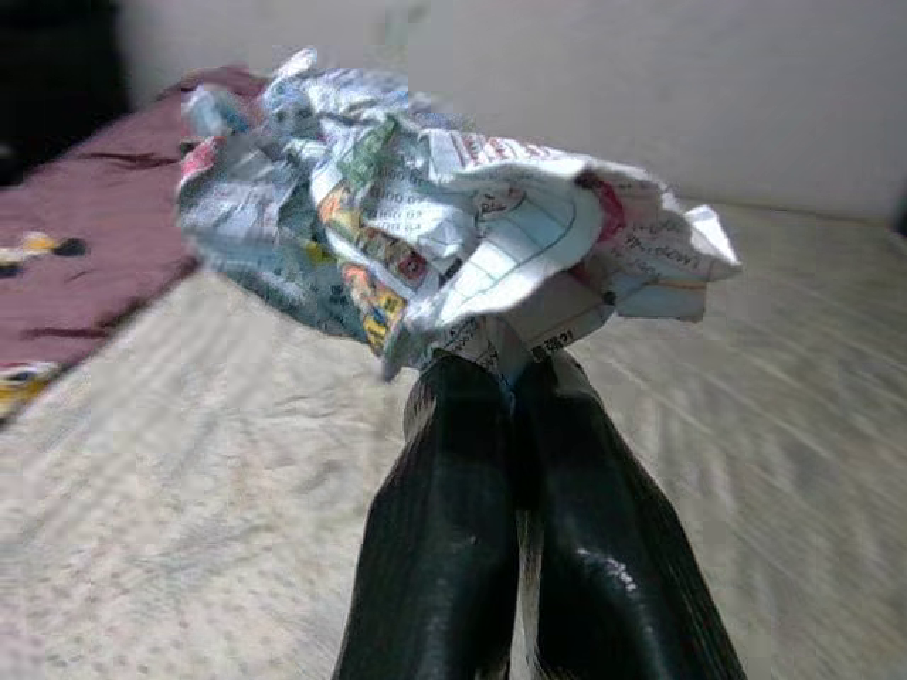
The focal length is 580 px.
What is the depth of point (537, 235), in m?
0.074
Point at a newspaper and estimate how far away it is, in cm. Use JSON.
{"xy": [414, 234], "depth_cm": 8.6}
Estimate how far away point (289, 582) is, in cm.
48.1
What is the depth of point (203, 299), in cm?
81.2
